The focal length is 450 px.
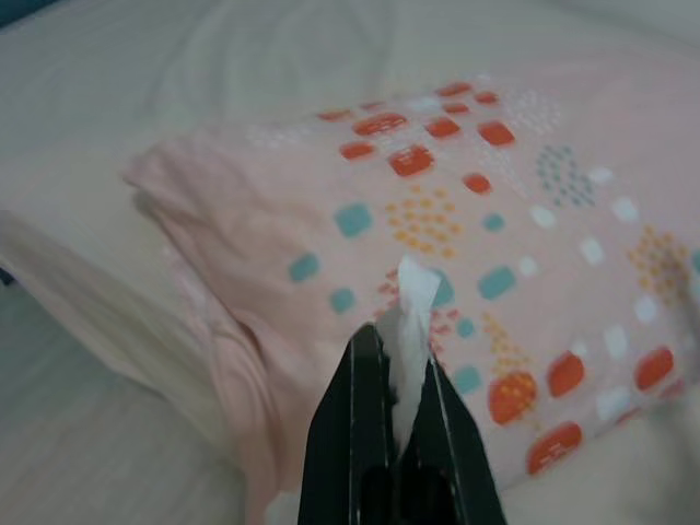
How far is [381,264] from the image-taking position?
289mm

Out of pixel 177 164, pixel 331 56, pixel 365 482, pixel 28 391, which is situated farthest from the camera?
pixel 28 391

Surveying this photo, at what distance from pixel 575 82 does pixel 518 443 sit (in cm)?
33.2

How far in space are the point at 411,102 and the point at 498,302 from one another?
20.3 cm

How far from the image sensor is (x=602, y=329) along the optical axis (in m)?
0.295

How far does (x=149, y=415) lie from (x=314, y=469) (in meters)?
0.853

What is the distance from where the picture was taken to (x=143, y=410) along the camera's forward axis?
80.4cm

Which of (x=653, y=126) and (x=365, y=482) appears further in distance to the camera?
(x=653, y=126)

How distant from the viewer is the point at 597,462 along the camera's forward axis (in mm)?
337

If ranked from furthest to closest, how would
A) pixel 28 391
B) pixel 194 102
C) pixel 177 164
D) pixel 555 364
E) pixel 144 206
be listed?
1. pixel 28 391
2. pixel 194 102
3. pixel 144 206
4. pixel 177 164
5. pixel 555 364

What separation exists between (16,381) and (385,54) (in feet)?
2.858

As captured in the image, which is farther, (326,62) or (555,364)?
(326,62)

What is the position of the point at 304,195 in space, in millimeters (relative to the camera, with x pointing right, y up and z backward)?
(-34, 48, -319)

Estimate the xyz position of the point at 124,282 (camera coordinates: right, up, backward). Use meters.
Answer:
(-0.218, -0.020, -0.423)

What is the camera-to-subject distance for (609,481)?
1.082 feet

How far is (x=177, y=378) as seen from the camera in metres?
0.465

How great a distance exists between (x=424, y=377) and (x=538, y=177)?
0.967ft

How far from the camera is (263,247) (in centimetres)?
31.5

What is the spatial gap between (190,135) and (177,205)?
6.2 centimetres

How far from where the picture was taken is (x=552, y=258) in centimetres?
30.2

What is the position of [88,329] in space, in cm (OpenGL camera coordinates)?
(-31.2, -8.0, -52.2)

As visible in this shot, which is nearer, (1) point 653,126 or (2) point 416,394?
(2) point 416,394

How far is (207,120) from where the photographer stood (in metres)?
0.555
